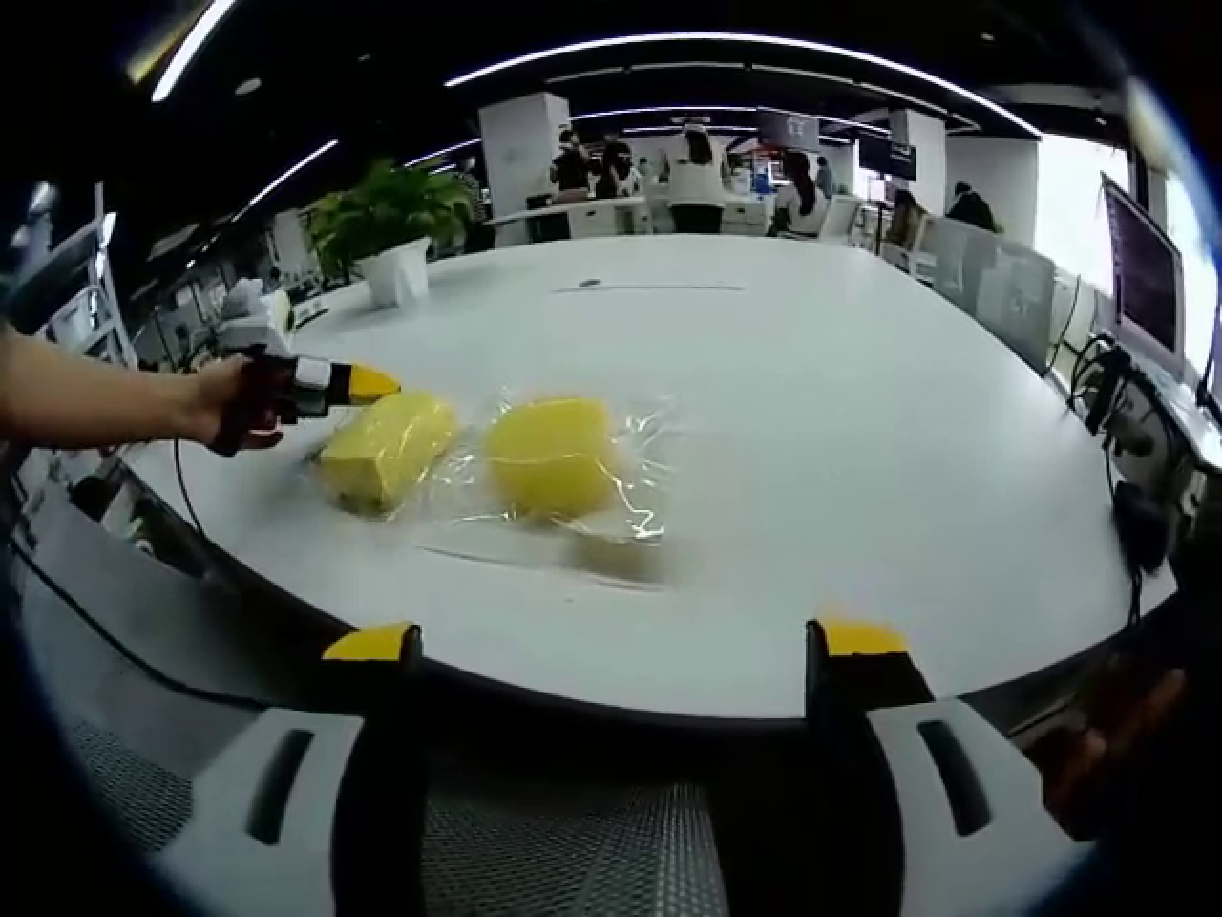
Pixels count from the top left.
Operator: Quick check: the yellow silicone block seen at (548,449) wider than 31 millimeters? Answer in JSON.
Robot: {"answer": true}
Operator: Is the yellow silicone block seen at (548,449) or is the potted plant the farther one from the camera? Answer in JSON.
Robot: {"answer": "potted plant"}
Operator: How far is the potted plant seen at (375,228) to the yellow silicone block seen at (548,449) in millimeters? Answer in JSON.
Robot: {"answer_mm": 739}
